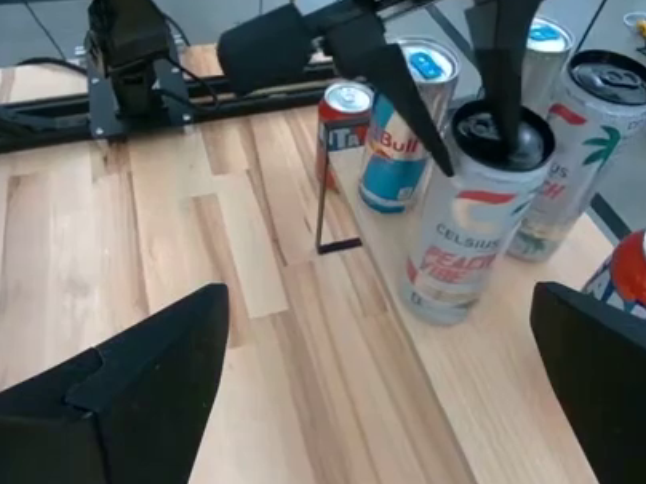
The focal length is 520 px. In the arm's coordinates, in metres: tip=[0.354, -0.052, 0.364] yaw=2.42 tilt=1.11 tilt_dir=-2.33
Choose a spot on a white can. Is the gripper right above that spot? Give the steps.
White can: at (475, 200)
Spot straight below the gripper: below the image
Gap right in the image ≈ 0.065 m
Gap up in the image ≈ 0.118 m
Image right, in the arm's axes = (cos(yaw), sin(yaw)) = (cos(2.42), sin(2.42)) = (-0.751, 0.661)
Image up, in the arm's axes = (-sin(yaw), cos(yaw)) = (-0.661, -0.751)
Move = gap right × image right + gap up × image up = 0.065 × (-0.751, 0.661) + 0.118 × (-0.661, -0.751) = (-0.127, -0.046) m
Target = tip + move = (0.354, -0.052) + (-0.127, -0.046) = (0.227, -0.098) m
Length of the move = √((-0.127)² + (-0.046)²) = 0.135 m
Lined up (within 0.02 m)? 0.135 ≥ 0.02, so no
